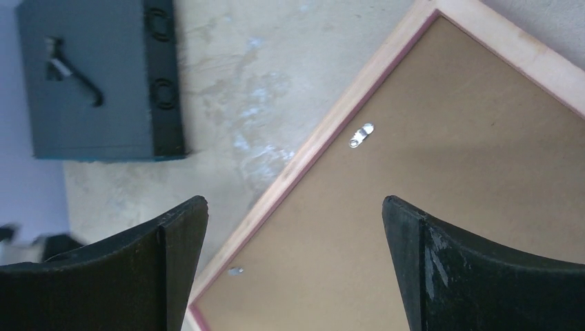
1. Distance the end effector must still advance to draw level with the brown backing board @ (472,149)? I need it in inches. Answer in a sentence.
Along where the gripper points, the separation between its tips and the brown backing board @ (472,149) is 2.1 in.
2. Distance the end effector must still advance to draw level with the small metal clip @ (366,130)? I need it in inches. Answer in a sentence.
Along where the gripper points, the separation between its tips and the small metal clip @ (366,130) is 3.7 in.
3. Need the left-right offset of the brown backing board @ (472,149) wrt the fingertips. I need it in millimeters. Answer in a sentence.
Taken left-right from the claw, the brown backing board @ (472,149) is located 119 mm right.
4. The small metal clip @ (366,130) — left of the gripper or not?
No.
